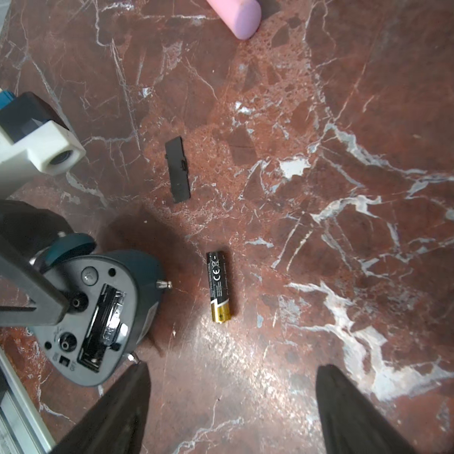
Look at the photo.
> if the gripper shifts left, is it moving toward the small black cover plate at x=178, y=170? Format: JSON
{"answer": true}
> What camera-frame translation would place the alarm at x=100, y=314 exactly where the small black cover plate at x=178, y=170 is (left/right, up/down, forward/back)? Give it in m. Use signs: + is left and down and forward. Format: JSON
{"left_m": -0.042, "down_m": -0.103, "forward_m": 0.057}
